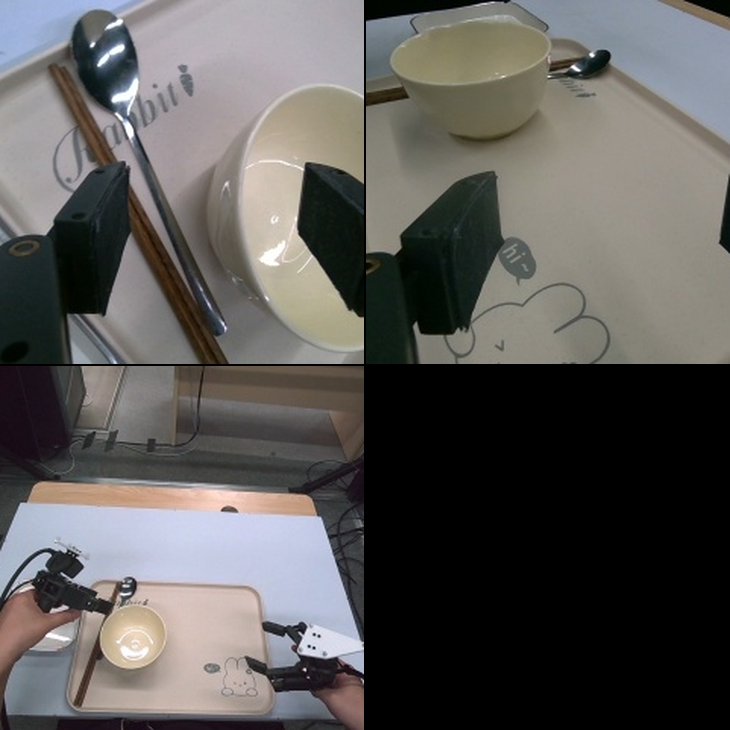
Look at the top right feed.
Please tell me the depth of the steel spoon at (588, 64) as seen from the camera. [centimetres]
35
Please tell me the depth of the beige rabbit-print tray at (614, 175) as seen from the camera. [centimetres]
25
Please tell me the depth of the cream bowl at (472, 72) as seen from the camera. [centimetres]
31
teleop here, will the cream bowl at (472, 72) fit between the pads at 16 cm open? (Y/N)
Y
